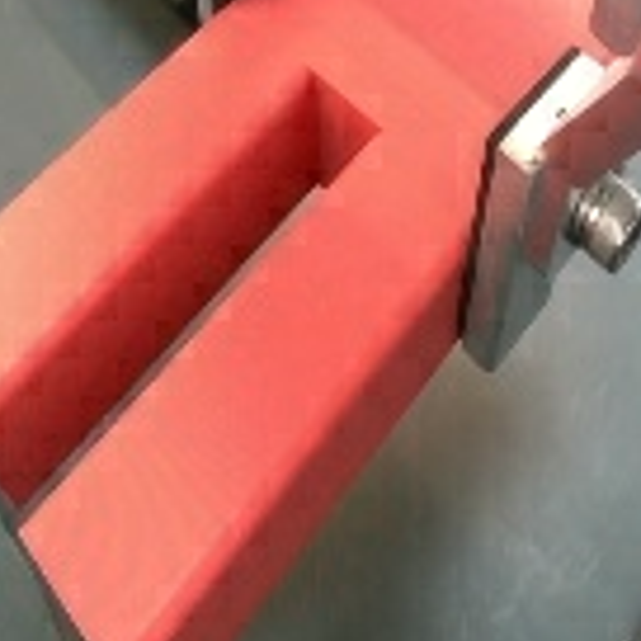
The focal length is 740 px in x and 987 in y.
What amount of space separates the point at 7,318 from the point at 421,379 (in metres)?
0.07

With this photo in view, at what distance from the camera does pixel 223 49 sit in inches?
5.92

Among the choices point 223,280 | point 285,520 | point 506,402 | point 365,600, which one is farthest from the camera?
point 506,402

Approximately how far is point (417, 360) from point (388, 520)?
0.08 metres

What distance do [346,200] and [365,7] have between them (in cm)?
3.9

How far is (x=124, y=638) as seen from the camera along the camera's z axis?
10.4cm

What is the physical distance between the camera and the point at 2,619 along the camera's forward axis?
0.18 metres

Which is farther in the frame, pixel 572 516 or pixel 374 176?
pixel 572 516

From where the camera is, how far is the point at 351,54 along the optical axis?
148 mm

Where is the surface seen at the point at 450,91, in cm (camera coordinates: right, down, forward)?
(2.5, -3.3, 14.2)

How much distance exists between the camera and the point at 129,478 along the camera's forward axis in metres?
0.11

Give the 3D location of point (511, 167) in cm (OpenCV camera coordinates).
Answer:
(2.9, -1.7, 11.1)

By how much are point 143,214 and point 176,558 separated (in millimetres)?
50

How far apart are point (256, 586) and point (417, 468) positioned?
10.2 centimetres

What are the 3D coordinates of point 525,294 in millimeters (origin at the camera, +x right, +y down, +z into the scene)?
(36, -3, 130)

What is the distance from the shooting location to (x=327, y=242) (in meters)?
0.13

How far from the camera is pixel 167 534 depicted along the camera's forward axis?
0.359 ft

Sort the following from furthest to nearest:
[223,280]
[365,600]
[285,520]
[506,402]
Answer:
[506,402] → [365,600] → [223,280] → [285,520]

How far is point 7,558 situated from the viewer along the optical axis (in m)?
0.19

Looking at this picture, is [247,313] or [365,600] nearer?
[247,313]

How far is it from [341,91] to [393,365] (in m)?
0.04

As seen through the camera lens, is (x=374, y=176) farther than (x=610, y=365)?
No

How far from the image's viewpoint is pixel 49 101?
0.938ft
